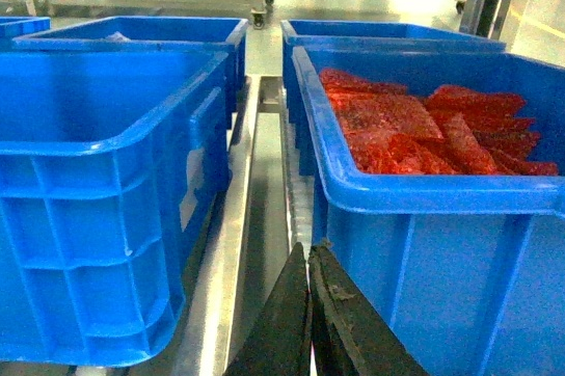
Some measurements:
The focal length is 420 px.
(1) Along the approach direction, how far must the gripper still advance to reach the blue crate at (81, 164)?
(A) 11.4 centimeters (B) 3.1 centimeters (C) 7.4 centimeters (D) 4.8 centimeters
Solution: (A)
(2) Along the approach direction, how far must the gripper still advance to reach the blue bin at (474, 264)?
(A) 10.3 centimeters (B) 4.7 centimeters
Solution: (A)
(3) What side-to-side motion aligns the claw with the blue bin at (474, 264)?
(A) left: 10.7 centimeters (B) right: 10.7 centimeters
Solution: (B)
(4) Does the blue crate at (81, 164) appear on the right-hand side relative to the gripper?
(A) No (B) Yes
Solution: (A)
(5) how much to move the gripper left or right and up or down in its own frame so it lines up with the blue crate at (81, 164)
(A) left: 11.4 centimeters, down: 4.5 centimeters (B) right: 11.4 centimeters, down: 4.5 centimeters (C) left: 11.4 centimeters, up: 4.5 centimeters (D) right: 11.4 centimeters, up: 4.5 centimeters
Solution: (A)
